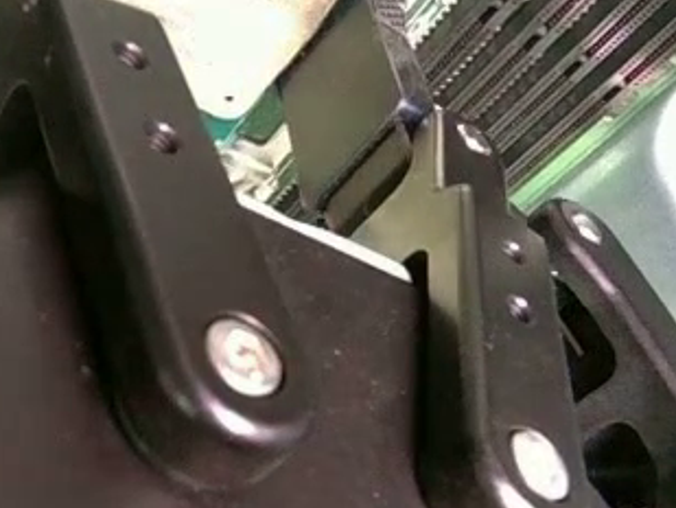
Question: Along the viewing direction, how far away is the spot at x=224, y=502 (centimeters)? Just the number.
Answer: 6.9

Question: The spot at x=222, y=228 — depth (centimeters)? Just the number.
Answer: 8.1

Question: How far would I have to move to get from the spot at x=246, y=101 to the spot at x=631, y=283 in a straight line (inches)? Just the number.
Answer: 2.8

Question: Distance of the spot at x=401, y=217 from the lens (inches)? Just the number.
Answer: 5.2

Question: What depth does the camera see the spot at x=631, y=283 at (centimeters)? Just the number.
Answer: 13.9

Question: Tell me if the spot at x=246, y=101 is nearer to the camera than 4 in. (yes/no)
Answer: No

